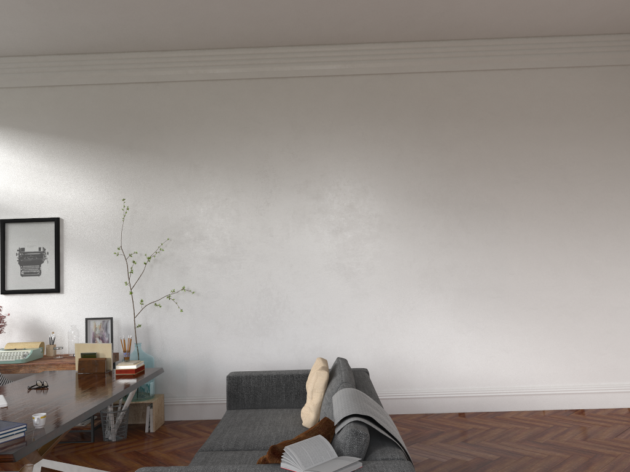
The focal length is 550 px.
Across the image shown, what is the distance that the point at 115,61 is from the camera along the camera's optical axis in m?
5.96

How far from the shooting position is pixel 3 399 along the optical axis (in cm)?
340

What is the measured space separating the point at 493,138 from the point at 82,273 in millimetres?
4659

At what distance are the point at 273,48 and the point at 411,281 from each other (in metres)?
2.94

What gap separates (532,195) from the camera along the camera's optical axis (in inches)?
230

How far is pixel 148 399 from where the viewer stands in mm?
5444

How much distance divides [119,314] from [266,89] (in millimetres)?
2913

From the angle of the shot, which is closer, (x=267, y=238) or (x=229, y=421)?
(x=229, y=421)

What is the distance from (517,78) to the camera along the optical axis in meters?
5.92

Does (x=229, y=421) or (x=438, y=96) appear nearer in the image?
(x=229, y=421)

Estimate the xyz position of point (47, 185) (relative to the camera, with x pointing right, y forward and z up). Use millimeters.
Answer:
(-2916, 5936, 682)

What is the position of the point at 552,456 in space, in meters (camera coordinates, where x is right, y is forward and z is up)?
(1.86, 4.28, -1.64)

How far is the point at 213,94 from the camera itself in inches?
235

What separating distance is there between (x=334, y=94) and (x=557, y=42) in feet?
8.11

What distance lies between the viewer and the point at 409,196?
587 centimetres

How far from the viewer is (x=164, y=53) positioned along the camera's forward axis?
5.95 meters

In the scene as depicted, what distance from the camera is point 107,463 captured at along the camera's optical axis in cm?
447

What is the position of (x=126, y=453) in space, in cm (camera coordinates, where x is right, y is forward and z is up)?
(-163, 471, -178)

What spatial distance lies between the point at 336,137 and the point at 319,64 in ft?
2.69

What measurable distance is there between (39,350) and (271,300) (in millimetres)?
2342
